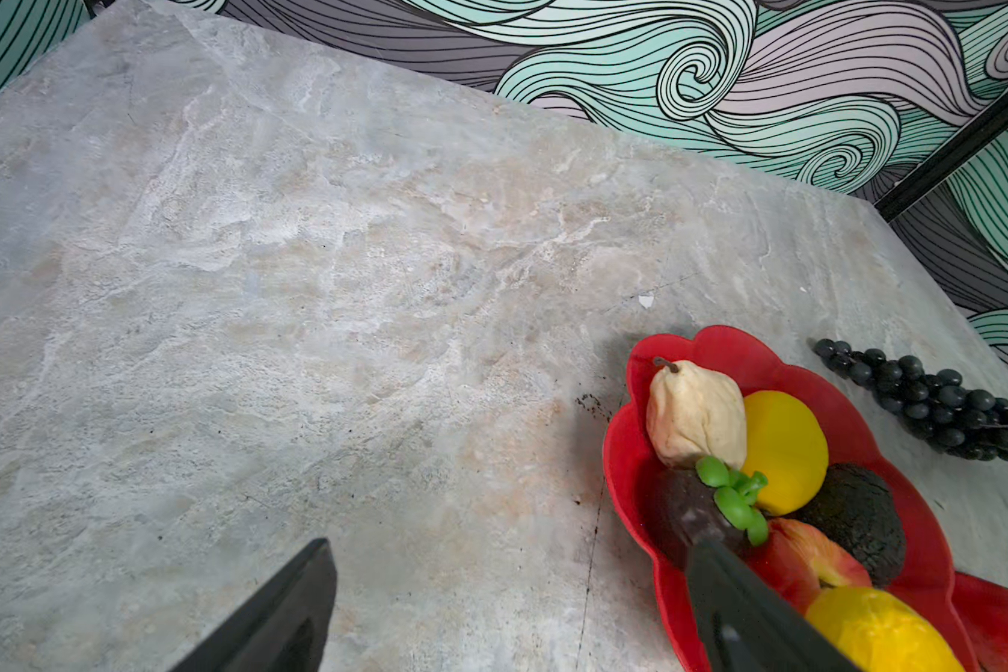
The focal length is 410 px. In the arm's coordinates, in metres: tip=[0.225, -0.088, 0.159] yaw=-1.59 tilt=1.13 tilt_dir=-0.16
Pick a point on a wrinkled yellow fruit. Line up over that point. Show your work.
Wrinkled yellow fruit: pixel (786, 444)
Spot straight below the gripper: (424, 609)
Gap right in the image ≈ 0.228 m
Gap up in the image ≈ 0.085 m
Image right, in the arm's axes = (cos(yaw), sin(yaw)) = (cos(-1.59), sin(-1.59)) = (-0.019, -1.000)
Image up, in the arm's axes = (-sin(yaw), cos(yaw)) = (1.000, -0.019)
Move = gap right * image right + gap up * image up = 0.228 * (-0.019, -1.000) + 0.085 * (1.000, -0.019) = (0.081, -0.230) m
Goal = tip + move = (0.225, -0.088) + (0.081, -0.230) = (0.306, -0.318) m
Distance to move = sqrt(0.081^2 + (-0.230)^2) = 0.244 m
Lined up before the move (within 0.02 m)? 0.244 >= 0.02, so no
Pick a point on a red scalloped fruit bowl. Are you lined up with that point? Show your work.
Red scalloped fruit bowl: pixel (722, 347)
Spot straight below the gripper: (424, 609)
Gap right in the image ≈ 0.220 m
Gap up in the image ≈ 0.167 m
Image right, in the arm's axes = (cos(yaw), sin(yaw)) = (cos(-1.59), sin(-1.59)) = (-0.019, -1.000)
Image up, in the arm's axes = (-sin(yaw), cos(yaw)) = (1.000, -0.019)
Move = gap right * image right + gap up * image up = 0.220 * (-0.019, -1.000) + 0.167 * (1.000, -0.019) = (0.163, -0.223) m
Goal = tip + move = (0.225, -0.088) + (0.163, -0.223) = (0.388, -0.311) m
Distance to move = sqrt(0.163^2 + (-0.223)^2) = 0.276 m
Lined up (within 0.02 m)? 0.276 >= 0.02, so no
